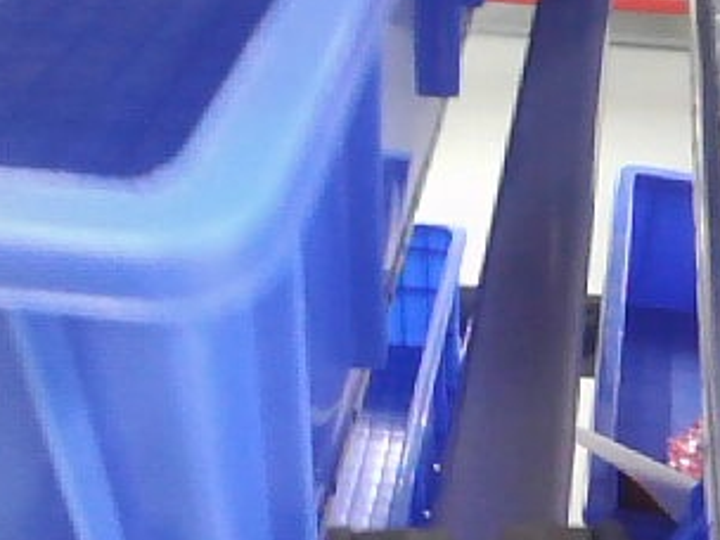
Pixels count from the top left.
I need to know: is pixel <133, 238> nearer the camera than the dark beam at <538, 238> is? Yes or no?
yes

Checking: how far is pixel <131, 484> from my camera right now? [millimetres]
~246 millimetres

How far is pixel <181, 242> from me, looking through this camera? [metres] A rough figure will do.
~0.19 metres

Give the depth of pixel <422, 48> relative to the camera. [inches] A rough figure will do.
~20 inches

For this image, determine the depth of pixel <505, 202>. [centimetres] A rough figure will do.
~46 centimetres

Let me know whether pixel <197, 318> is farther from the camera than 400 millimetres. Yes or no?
no

